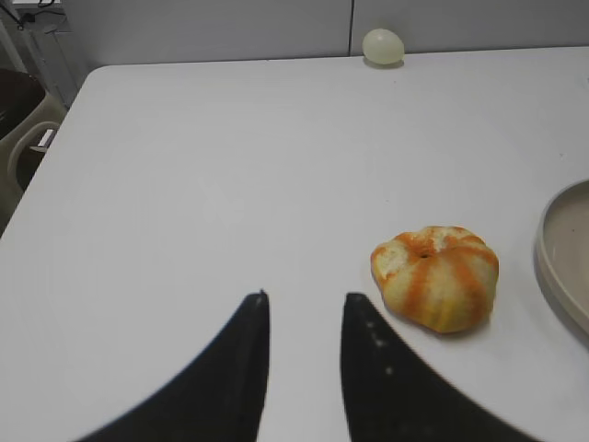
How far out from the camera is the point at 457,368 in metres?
0.327

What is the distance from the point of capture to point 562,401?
31.1cm

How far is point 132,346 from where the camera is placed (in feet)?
1.154

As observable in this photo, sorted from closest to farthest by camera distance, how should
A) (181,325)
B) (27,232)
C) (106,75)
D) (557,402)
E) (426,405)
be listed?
(426,405)
(557,402)
(181,325)
(27,232)
(106,75)

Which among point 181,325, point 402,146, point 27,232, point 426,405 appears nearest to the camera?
point 426,405

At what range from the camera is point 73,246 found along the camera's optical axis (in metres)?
0.421

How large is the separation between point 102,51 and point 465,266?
0.568 m

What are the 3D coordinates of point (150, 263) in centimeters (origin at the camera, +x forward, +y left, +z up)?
(40.4, 12.8, -5.1)

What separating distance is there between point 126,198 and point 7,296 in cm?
13.3

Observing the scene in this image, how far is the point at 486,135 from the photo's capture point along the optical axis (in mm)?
510

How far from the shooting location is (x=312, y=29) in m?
0.624

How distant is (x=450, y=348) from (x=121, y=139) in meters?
0.412

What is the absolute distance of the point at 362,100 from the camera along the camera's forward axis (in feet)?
1.861

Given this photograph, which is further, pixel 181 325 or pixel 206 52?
pixel 206 52

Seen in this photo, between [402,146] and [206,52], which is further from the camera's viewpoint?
[206,52]

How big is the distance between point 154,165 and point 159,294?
169 millimetres

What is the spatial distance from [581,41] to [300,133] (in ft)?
1.479

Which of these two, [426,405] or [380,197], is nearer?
[426,405]

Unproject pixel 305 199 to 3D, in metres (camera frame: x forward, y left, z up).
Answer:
(0.450, -0.010, 0.007)

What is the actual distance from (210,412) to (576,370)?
1.135 feet

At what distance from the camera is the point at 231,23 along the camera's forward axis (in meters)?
0.614

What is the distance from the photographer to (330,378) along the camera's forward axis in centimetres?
32.7

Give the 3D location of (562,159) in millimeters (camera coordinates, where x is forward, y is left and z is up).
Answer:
(480, -282, 49)
